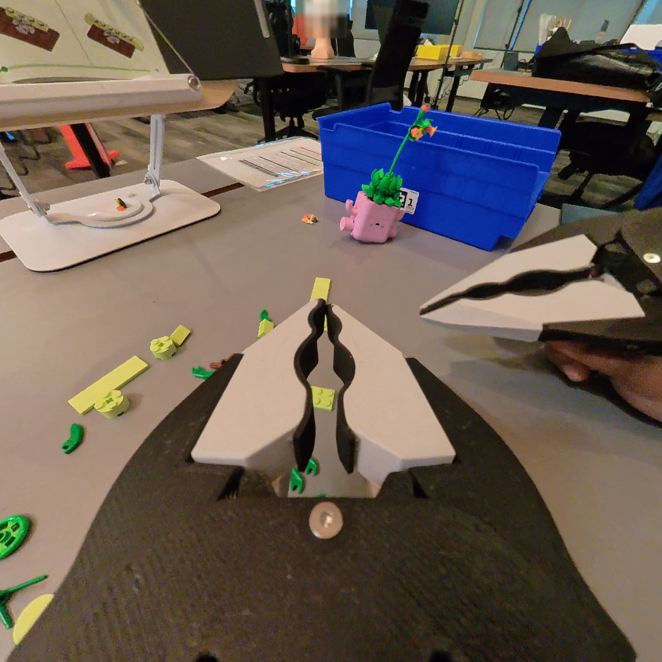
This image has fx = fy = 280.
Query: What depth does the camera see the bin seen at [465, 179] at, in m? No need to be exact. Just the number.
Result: 0.32
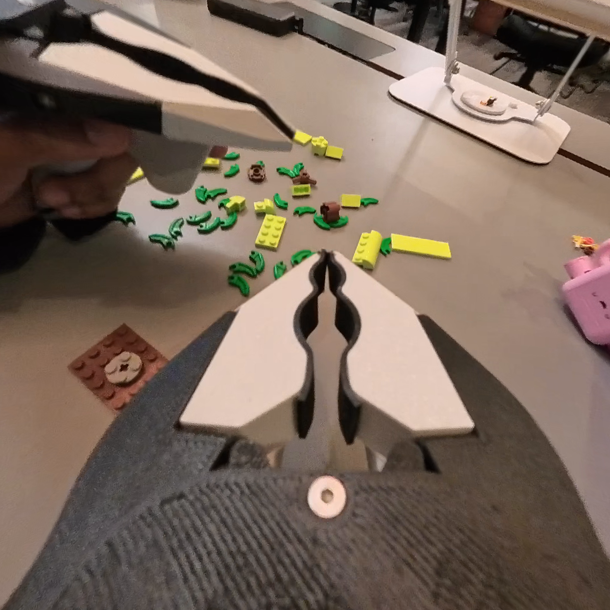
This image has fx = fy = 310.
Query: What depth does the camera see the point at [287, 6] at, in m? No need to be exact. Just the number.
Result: 0.54
